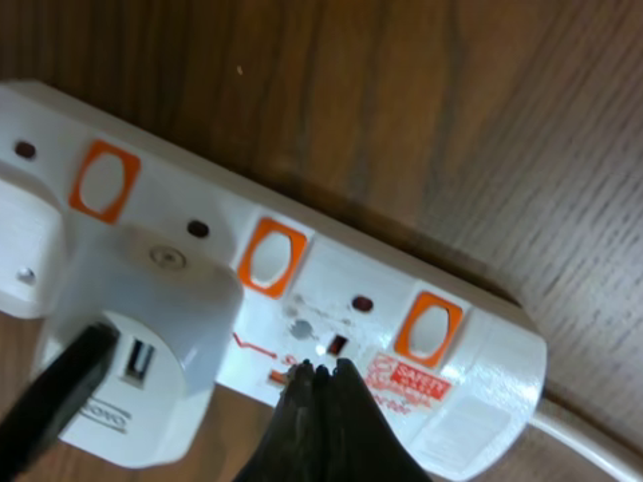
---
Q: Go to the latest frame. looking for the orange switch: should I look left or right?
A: right
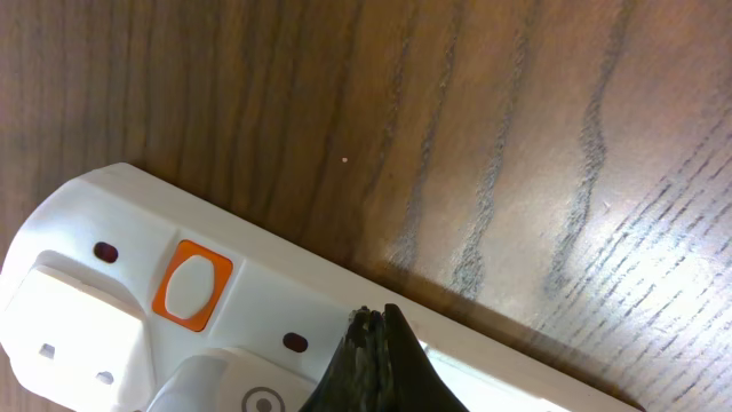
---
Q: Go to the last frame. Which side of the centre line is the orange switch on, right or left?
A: left
